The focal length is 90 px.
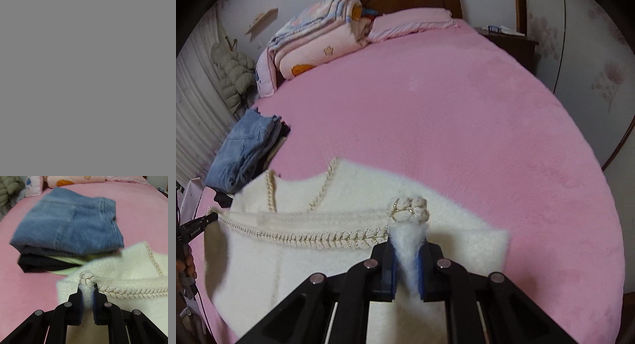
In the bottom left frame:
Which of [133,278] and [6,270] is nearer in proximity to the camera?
[133,278]

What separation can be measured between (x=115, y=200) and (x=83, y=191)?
0.931 ft

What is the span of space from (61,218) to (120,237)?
151 mm

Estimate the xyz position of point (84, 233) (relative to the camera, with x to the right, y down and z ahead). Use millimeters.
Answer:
(0, -54, 186)

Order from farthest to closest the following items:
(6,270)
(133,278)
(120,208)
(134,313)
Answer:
(120,208) > (6,270) > (133,278) > (134,313)

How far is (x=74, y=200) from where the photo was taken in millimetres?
273

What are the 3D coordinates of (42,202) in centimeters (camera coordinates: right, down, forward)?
(-13.4, -18.6, 24.3)

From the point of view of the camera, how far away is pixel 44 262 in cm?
21.3

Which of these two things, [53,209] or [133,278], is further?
[53,209]

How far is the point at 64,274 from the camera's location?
217 millimetres

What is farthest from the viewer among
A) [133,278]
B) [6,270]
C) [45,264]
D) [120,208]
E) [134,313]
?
[120,208]

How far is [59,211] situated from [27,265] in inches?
7.02

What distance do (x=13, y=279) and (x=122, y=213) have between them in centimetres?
47.5

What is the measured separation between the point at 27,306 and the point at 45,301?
0.193ft

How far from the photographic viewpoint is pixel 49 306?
18.2 centimetres

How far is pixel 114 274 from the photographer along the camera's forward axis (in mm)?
176

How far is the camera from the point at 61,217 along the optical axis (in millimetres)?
226

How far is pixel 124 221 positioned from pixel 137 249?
0.542ft

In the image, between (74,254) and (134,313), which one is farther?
(74,254)

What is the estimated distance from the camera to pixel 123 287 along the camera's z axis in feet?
0.496

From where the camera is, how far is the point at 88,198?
0.277 metres

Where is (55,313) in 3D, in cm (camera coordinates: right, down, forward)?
(-2.2, 4.1, 6.2)

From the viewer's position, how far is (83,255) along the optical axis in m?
0.195
